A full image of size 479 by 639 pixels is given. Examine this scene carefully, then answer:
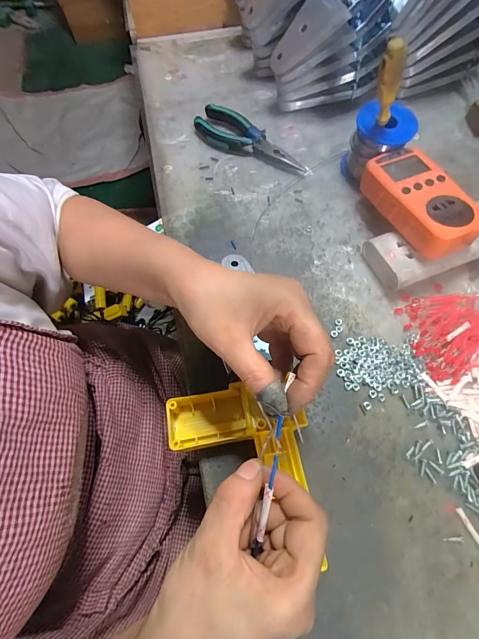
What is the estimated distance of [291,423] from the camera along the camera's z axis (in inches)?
10.49

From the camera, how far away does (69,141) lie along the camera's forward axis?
59.85 inches

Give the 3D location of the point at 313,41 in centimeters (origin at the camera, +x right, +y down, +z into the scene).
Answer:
(8.6, -32.0, 37.6)

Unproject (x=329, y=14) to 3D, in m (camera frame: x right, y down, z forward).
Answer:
(0.100, -0.337, 0.361)

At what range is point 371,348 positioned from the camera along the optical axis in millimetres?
316

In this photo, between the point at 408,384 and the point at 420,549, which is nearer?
the point at 420,549

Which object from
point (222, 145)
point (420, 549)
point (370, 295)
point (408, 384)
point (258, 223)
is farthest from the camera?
point (222, 145)

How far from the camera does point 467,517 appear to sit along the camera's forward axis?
25.8cm

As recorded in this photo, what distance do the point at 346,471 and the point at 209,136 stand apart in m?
0.420

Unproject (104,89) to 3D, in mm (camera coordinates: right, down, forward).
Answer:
(-658, -1120, 1584)

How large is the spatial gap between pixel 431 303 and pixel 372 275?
66 millimetres

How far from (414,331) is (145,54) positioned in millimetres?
548

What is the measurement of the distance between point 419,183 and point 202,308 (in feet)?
0.904

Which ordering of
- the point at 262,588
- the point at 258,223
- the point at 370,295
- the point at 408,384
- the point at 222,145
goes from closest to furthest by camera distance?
the point at 262,588
the point at 408,384
the point at 370,295
the point at 258,223
the point at 222,145

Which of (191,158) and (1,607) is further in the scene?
(191,158)

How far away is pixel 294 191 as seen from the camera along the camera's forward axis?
1.303ft

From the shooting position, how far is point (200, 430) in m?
0.279

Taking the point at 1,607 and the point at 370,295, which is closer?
the point at 1,607

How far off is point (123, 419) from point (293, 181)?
0.357 m

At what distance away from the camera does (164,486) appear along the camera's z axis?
399 mm

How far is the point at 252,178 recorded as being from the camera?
406 mm

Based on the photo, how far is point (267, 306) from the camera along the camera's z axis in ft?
0.623

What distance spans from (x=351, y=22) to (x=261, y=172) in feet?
0.589
